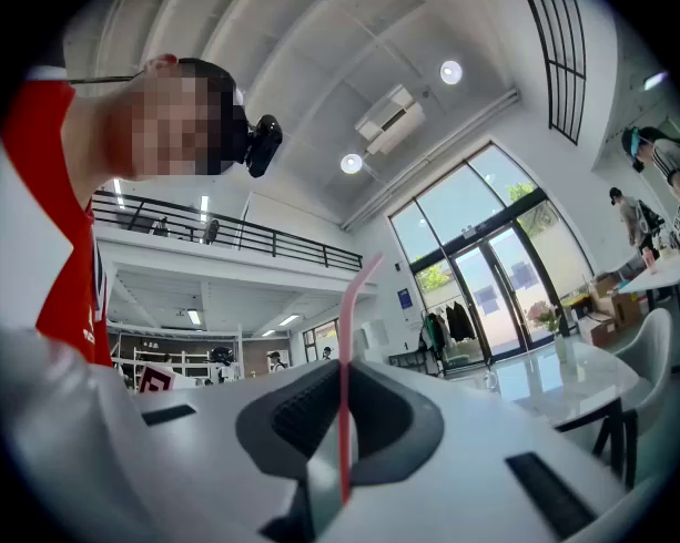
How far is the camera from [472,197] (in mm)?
3073

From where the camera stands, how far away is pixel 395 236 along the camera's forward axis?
4.35 meters

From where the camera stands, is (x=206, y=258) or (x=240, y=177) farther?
(x=240, y=177)

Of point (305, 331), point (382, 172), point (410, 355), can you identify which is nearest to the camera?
point (410, 355)

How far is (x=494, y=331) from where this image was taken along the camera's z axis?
2.40 metres

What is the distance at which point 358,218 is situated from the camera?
16.350ft

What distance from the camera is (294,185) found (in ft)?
15.29

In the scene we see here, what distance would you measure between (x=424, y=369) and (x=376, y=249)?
3.23 metres

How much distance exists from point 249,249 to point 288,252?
34.80 inches

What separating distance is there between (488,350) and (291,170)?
21.164 feet

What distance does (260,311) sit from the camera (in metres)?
4.63

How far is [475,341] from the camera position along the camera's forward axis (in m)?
2.63

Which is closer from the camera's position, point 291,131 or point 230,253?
point 230,253

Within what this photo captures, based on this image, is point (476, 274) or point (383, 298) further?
point (383, 298)

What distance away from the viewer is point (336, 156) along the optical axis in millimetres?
4208

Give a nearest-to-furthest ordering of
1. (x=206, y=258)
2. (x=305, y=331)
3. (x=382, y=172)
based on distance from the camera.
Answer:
1. (x=206, y=258)
2. (x=382, y=172)
3. (x=305, y=331)

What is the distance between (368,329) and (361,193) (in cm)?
438.0

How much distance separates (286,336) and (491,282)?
26.195 ft

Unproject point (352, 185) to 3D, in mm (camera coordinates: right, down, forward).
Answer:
(380, -2809, 5120)

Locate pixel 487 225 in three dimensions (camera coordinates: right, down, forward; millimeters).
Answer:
(3050, -983, 2717)

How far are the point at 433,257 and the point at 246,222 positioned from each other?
4.12 m

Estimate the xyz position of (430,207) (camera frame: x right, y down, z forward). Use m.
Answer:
(2.342, -1.672, 3.860)

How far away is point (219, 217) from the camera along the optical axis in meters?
2.86
